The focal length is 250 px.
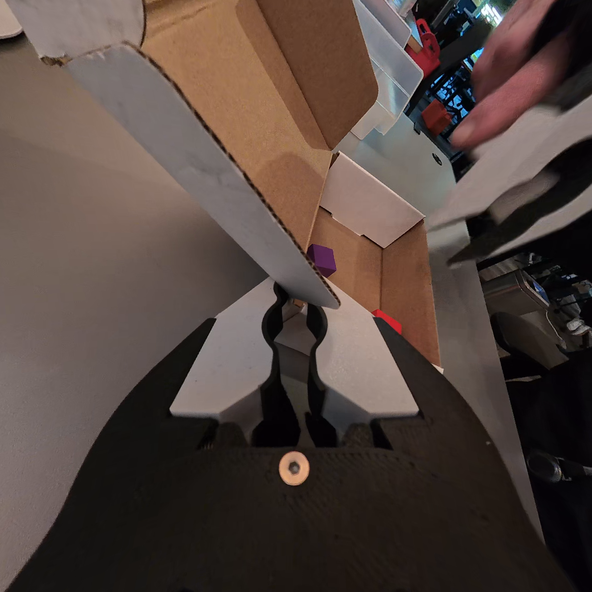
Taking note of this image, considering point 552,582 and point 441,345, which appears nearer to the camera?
point 552,582

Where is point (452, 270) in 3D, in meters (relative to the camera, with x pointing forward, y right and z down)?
(0.371, 0.234, -0.038)

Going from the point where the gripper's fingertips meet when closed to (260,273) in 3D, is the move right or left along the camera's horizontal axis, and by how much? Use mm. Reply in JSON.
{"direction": "left", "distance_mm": 26}

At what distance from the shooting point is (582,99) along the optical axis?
102mm

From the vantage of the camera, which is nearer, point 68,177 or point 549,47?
point 549,47

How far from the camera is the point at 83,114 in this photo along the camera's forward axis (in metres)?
0.16

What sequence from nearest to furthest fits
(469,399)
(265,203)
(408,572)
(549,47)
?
(408,572) < (265,203) < (549,47) < (469,399)

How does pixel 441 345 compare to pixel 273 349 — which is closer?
pixel 273 349

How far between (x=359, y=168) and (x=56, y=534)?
245mm

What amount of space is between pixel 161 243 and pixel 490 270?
3.46 m

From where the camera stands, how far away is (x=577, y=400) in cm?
29.0

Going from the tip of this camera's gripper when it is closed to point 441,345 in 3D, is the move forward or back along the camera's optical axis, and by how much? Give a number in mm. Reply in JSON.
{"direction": "forward", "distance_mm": 123}

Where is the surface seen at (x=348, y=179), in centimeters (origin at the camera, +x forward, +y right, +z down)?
(22.1, 4.7, -10.3)

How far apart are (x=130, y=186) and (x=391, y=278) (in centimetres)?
22.0

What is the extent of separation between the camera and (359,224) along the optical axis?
25.5 cm

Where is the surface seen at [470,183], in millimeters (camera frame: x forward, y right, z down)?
(128, 90, -58)

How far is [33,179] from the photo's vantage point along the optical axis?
13.1 centimetres

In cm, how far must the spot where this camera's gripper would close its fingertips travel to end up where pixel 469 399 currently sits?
24.6

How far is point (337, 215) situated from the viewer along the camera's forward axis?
0.25 m

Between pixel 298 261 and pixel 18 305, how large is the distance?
126 millimetres

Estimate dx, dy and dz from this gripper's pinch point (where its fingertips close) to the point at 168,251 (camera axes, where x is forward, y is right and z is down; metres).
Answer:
(0.002, -0.079, -0.012)

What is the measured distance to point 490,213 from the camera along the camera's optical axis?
173 millimetres

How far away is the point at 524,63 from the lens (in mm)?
128

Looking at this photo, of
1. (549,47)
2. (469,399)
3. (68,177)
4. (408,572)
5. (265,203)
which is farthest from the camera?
(469,399)

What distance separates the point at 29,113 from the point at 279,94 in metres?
0.14

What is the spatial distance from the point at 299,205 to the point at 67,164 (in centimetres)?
13.6

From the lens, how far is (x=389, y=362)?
0.08 m
